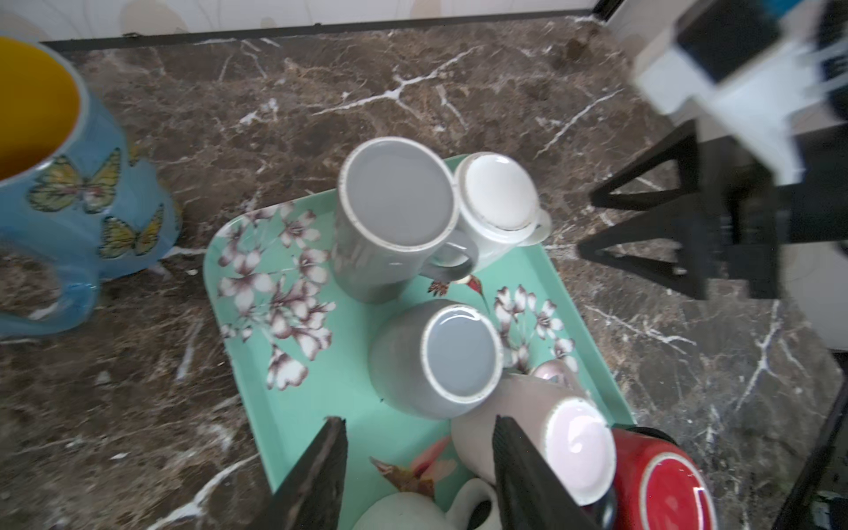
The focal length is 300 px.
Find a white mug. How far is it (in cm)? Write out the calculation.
Position in the image: (505, 221)
Edges: (470, 155), (513, 248)
Size in pixels = √((513 - 470)² + (248 - 155)²) = 102 px
Actual size ≈ 8.1 cm
Depth = focal length × actual size / size in pixels = 300 × 8.1 / 102 = 23.8 cm
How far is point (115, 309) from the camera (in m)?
0.215
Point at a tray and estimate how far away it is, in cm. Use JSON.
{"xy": [313, 363], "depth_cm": 23.9}
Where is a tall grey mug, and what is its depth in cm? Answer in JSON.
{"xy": [399, 194], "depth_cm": 18.0}
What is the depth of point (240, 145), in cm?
28.0
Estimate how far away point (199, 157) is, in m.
0.265
